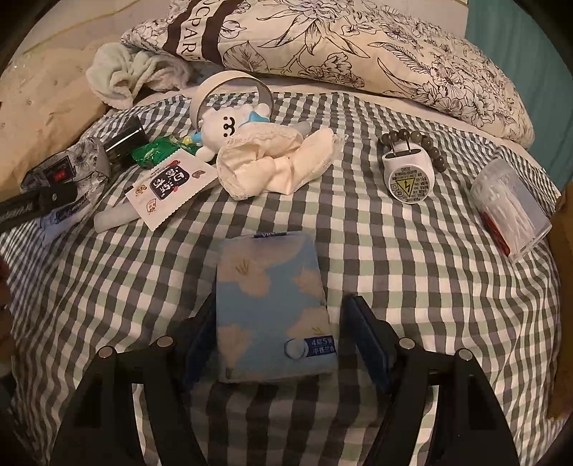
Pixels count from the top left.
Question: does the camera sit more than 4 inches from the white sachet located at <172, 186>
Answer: yes

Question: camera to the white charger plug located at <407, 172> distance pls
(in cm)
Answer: 13.9 centimeters

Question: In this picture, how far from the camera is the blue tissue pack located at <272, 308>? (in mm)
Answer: 89 millimeters

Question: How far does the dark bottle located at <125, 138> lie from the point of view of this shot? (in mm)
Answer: 163 millimeters

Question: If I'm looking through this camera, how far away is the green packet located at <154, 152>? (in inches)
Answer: 6.5 inches

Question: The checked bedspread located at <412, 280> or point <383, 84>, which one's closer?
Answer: the checked bedspread located at <412, 280>

